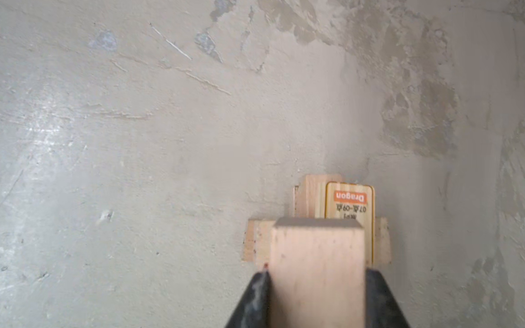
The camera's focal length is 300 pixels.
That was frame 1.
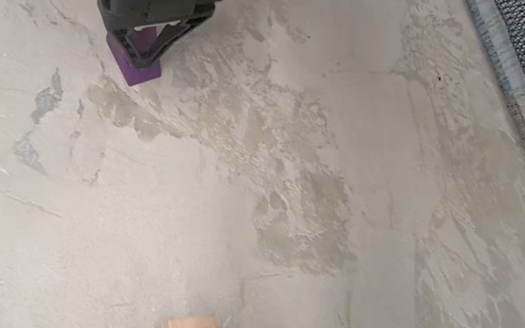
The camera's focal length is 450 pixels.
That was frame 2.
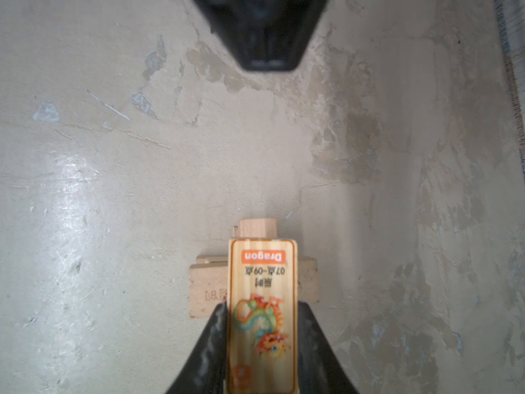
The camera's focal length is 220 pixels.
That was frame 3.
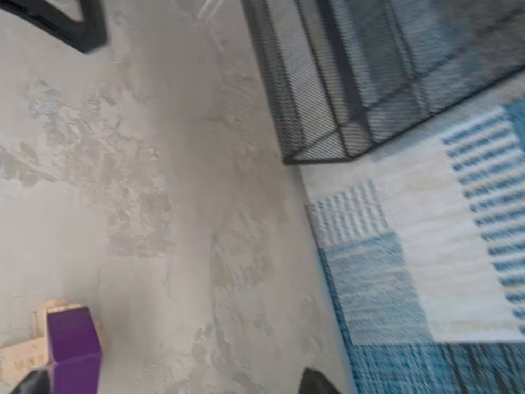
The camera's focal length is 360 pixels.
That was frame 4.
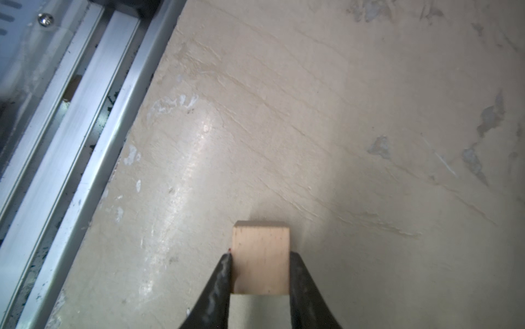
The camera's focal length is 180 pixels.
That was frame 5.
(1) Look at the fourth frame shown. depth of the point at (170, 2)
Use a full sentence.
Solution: The point at (170, 2) has a depth from the camera of 0.534 m.
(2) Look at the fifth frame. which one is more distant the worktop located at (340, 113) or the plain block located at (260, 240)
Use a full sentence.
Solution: Of the worktop located at (340, 113) and the plain block located at (260, 240), the camera is farther from the worktop.
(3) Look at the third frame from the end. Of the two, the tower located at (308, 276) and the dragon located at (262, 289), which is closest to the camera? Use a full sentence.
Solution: In the depth comparison of the tower located at (308, 276) and the dragon located at (262, 289), the closer one is the dragon.
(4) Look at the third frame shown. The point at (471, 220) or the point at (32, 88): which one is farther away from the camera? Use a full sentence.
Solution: Of the two, the point at (471, 220) and the point at (32, 88), the farther is the point at (471, 220).
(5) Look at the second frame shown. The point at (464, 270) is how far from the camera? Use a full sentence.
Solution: The camera sees the point at (464, 270) at a depth of 0.409 m.
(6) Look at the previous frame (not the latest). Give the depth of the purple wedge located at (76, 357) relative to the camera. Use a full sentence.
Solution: The estimated depth of the purple wedge located at (76, 357) from the camera is 0.198 m.
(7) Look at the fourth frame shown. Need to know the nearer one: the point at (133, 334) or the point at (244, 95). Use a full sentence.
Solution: In the depth comparison of the point at (133, 334) and the point at (244, 95), the closer one is the point at (133, 334).
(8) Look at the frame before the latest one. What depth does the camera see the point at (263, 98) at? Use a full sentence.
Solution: The distance from the camera to the point at (263, 98) is 0.601 m.
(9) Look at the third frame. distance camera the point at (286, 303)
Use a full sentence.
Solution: The point at (286, 303) lies at roughly 0.088 m from the camera.
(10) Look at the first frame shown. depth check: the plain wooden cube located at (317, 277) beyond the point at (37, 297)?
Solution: No.
